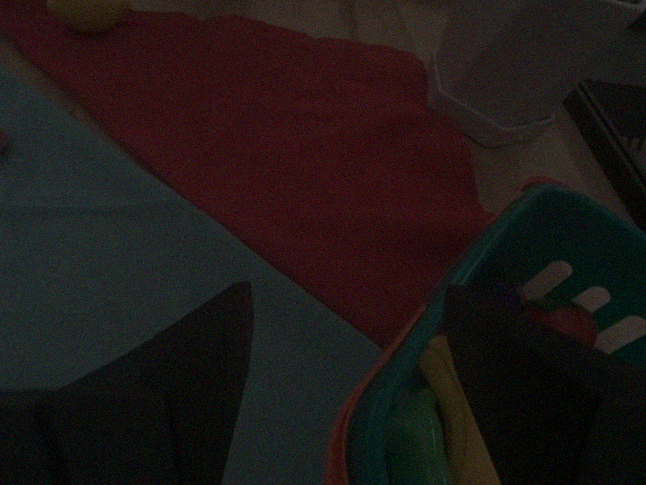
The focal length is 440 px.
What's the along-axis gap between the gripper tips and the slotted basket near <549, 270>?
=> Close to 6 in.
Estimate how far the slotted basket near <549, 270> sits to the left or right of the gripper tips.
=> 6 in to the right, approximately.
